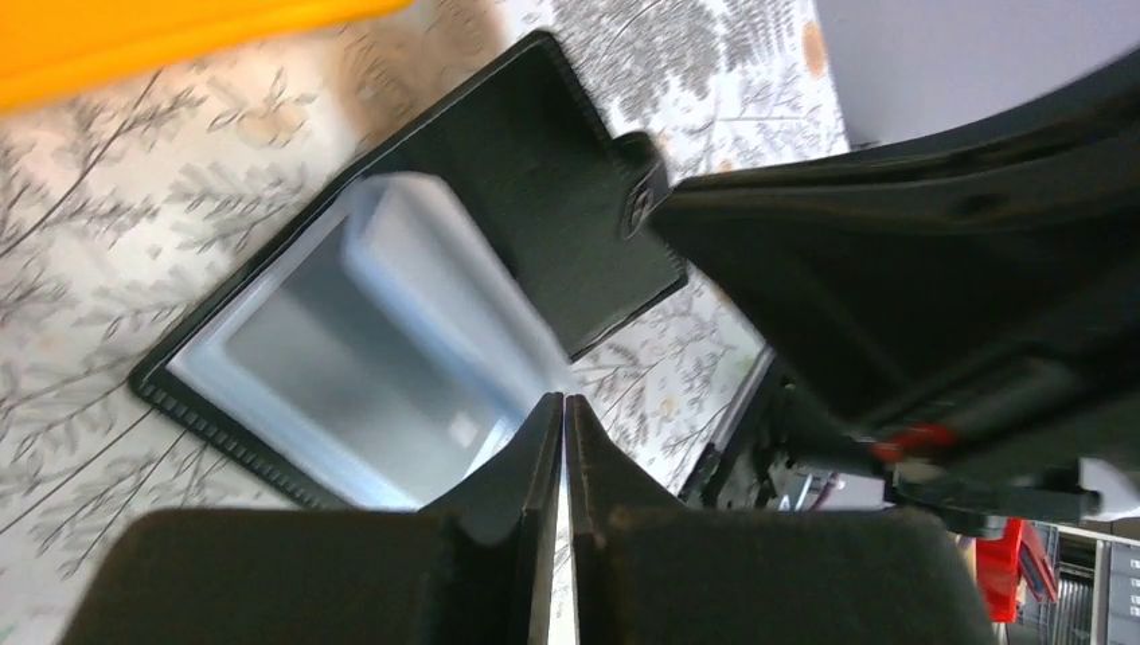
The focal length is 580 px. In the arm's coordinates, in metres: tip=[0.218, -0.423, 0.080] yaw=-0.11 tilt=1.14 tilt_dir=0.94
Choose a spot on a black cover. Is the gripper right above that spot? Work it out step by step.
Black cover: at (555, 184)
Where the gripper would land: (427, 388)
Error right in the picture: about 0.025 m
Error up in the picture: about 0.067 m
Picture right, in the arm's axes = (cos(yaw), sin(yaw)) = (cos(-0.11), sin(-0.11)) = (0.994, -0.110)
Picture up, in the arm's axes = (-sin(yaw), cos(yaw)) = (0.110, 0.994)
Move = error right * picture right + error up * picture up = 0.025 * (0.994, -0.110) + 0.067 * (0.110, 0.994) = (0.032, 0.064) m
Target = tip + move = (0.218, -0.423) + (0.032, 0.064) = (0.250, -0.359) m
Length of the move = sqrt(0.032^2 + 0.064^2) = 0.072 m
Lined up (within 0.02 m)? 0.072 >= 0.02, so no
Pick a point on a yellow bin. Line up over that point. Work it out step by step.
Yellow bin: at (81, 43)
Where the gripper would land: (427, 388)
Error right in the picture: about -0.094 m
Error up in the picture: about 0.070 m
Picture right, in the arm's axes = (cos(yaw), sin(yaw)) = (cos(-0.11), sin(-0.11)) = (0.994, -0.110)
Picture up, in the arm's axes = (-sin(yaw), cos(yaw)) = (0.110, 0.994)
Move = error right * picture right + error up * picture up = -0.094 * (0.994, -0.110) + 0.070 * (0.110, 0.994) = (-0.086, 0.080) m
Target = tip + move = (0.218, -0.423) + (-0.086, 0.080) = (0.132, -0.343) m
Length of the move = sqrt((-0.086)^2 + 0.080^2) = 0.117 m
Lined up to begin with (within 0.02 m)? 0.117 >= 0.02, so no
